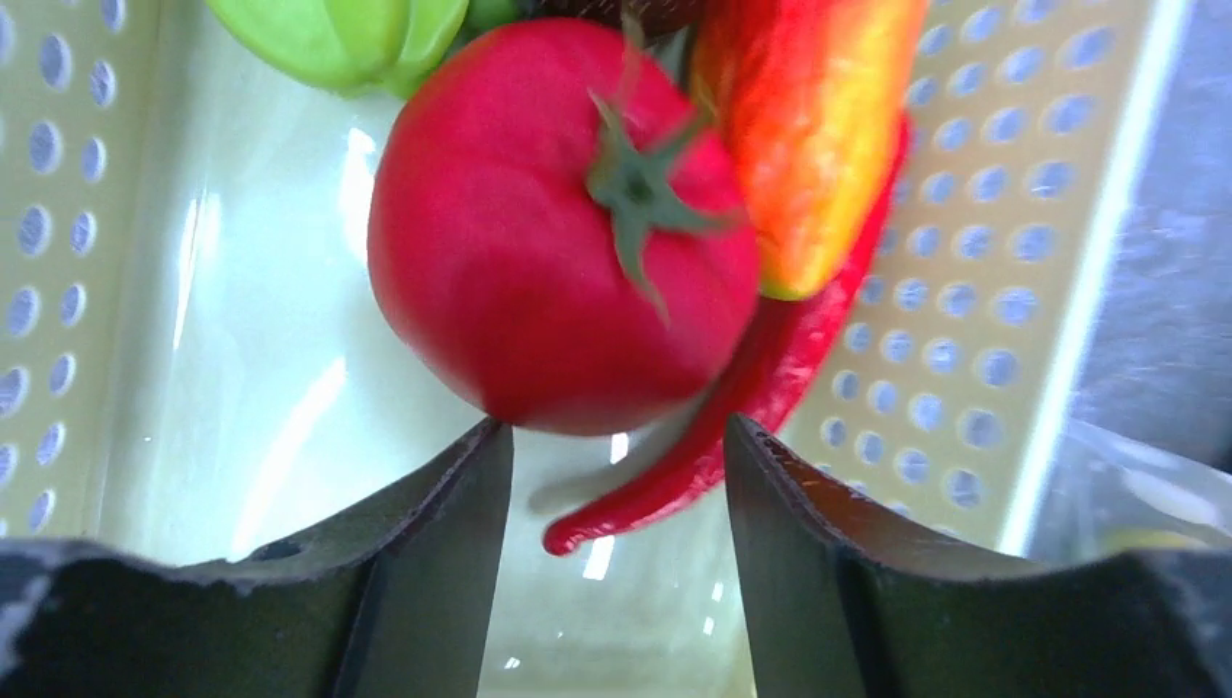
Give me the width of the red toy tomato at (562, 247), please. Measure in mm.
About 76 mm.
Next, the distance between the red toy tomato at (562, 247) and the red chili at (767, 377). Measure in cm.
About 9.4 cm.
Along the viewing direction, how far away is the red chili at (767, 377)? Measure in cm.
About 18.0 cm.
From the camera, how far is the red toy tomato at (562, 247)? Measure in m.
About 0.106 m.
